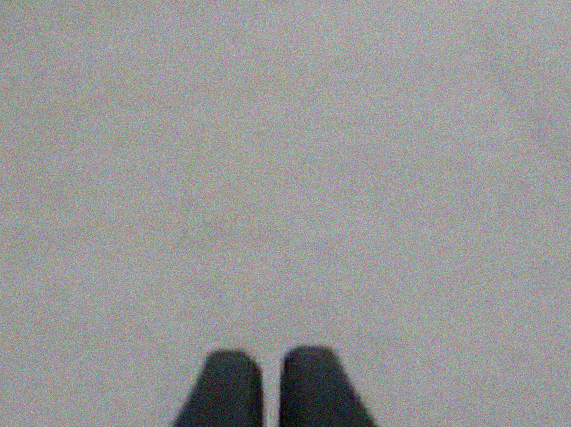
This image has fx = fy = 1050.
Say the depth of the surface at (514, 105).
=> approx. 42.6 cm
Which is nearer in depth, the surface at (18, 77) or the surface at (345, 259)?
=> the surface at (345, 259)
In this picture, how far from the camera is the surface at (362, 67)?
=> approx. 45.7 cm
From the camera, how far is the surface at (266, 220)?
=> approx. 38.3 cm
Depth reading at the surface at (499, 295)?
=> approx. 34.5 cm
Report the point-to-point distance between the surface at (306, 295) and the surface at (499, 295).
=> approx. 6.2 cm
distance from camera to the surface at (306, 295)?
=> approx. 35.2 cm
